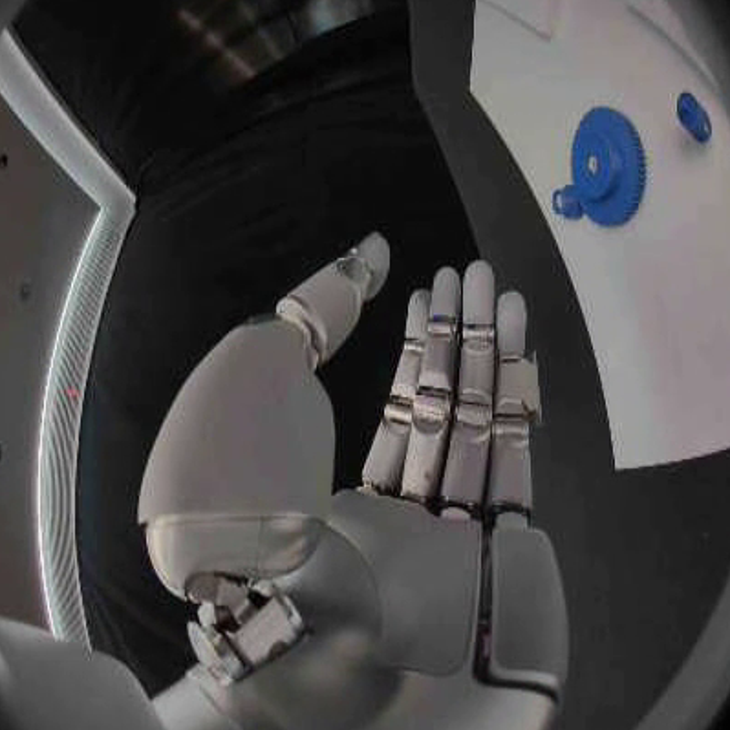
The depth of point (467, 121) is 29.6 cm.
Comparing how far point (531, 213) and point (269, 147) are from the camera, the nearer is point (531, 213).
The camera is separated from point (255, 251) by 80.4 cm.
When point (229, 247) and point (147, 194) are compared by distance to the camera, the closer is point (229, 247).
Point (467, 121) and point (147, 194) are 197.5 cm apart.
The camera is separated from point (328, 138) by 86.6 cm.
